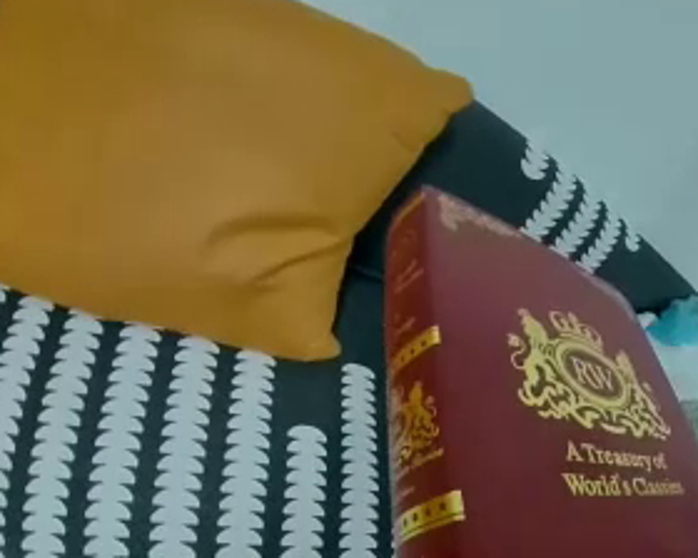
nearer item, point <432, 516> vs point <240, 474> - point <432, 516>
nearest pick (point <300, 489>, point <602, 180>) - point <300, 489>
range to point <569, 148> - 52.6 cm
